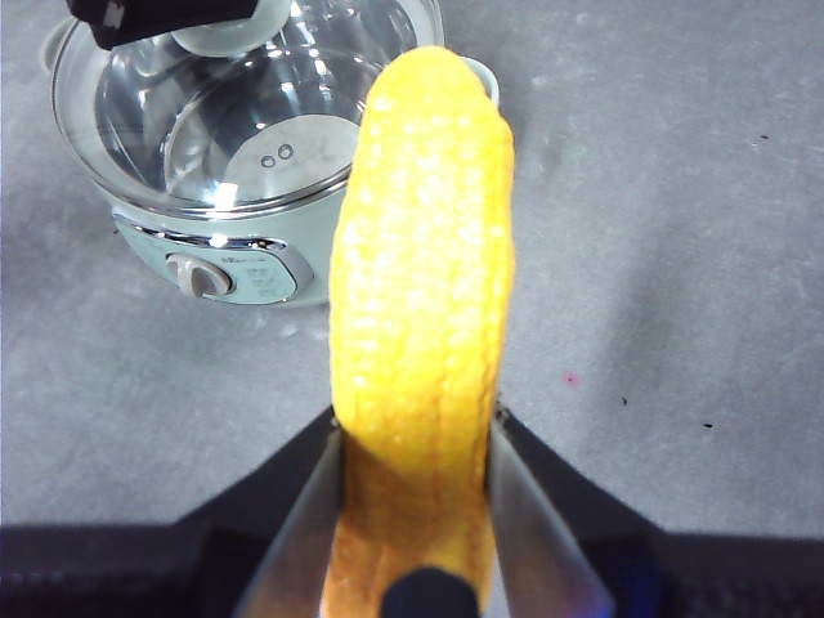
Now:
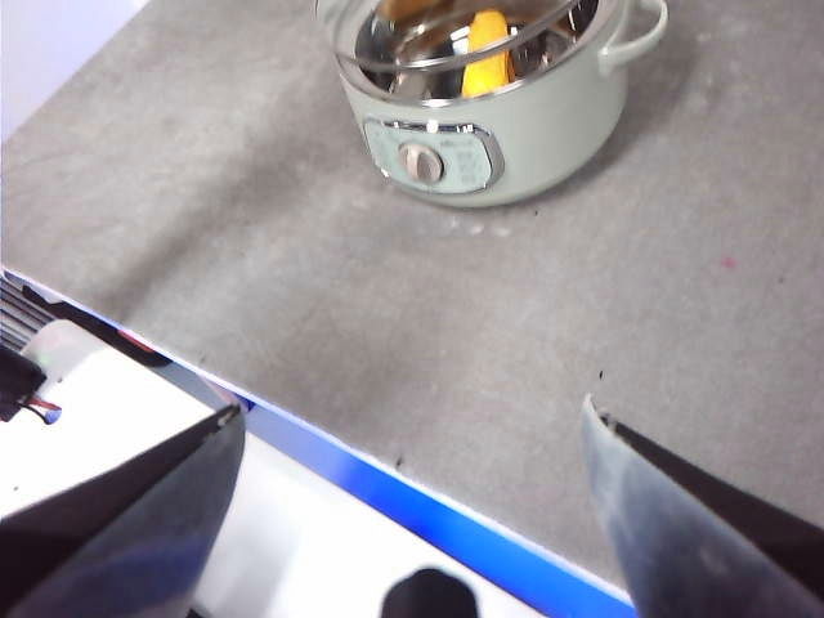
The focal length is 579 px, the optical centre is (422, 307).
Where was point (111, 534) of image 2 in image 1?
on the gripper
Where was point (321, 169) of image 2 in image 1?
[78, 236]
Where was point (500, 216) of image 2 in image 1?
[317, 314]
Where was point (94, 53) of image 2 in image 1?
out of view
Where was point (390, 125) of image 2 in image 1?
[150, 232]
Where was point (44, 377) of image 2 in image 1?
out of view
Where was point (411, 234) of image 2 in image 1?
[204, 337]
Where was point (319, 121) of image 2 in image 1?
[75, 163]
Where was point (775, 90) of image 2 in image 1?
[615, 157]
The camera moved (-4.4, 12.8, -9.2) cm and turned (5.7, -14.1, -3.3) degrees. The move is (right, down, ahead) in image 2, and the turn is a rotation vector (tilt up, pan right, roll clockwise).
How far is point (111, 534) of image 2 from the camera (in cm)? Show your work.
Match in image 1: it moves with the camera, so can't triangulate
Depth by eye ≈ 8.0 cm
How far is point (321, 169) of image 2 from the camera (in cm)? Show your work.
Match in image 1: (78, 236)
Lens distortion: small
Without the rotation = (78, 236) rotated by (-5.7, 14.1, 3.3) degrees = (254, 285)
Disparity in y = 285 - 169 = 116 px
Pixels from centre = 285 - 307 = -22 px
Depth = (focal length × move down - pixels from centre × move ahead) / disparity = (579 × 12.8 - (-22) × (-9.2)) / 116 = (7411.2 - 202.4) / 116 = 7208.8 / 116 = 62.1 cm
